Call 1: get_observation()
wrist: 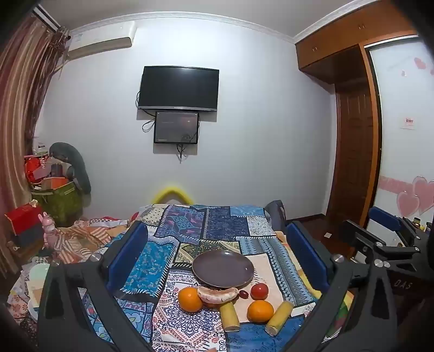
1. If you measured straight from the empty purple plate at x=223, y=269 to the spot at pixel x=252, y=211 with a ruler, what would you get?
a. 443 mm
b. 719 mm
a
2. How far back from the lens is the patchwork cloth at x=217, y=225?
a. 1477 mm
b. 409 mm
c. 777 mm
c
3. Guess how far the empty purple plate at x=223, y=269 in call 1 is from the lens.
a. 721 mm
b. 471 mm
b
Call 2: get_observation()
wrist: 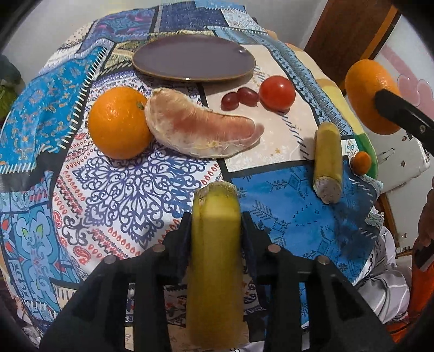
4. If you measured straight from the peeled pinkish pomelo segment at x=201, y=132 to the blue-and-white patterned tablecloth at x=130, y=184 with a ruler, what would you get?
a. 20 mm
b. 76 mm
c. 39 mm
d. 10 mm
b
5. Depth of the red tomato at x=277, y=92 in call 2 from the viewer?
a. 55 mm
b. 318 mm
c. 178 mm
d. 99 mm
c
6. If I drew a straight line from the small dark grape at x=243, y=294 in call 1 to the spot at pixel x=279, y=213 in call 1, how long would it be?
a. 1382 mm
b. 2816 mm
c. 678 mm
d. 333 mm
a
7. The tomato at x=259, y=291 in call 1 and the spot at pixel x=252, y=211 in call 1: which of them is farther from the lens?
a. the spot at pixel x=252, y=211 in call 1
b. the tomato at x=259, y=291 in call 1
a
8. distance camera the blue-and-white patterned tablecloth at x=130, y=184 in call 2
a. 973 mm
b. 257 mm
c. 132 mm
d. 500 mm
c
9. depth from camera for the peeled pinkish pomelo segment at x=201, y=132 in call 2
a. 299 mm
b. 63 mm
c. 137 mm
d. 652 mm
c
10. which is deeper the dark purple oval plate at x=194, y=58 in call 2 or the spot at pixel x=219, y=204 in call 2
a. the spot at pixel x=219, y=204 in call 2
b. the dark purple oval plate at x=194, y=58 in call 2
b
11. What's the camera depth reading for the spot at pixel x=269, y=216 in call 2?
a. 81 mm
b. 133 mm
b
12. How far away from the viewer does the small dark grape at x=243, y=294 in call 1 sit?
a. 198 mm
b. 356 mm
b
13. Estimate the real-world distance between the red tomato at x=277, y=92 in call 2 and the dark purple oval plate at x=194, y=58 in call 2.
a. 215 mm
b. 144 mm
b
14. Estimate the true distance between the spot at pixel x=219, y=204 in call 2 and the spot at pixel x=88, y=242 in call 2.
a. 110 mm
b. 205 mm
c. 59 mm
a
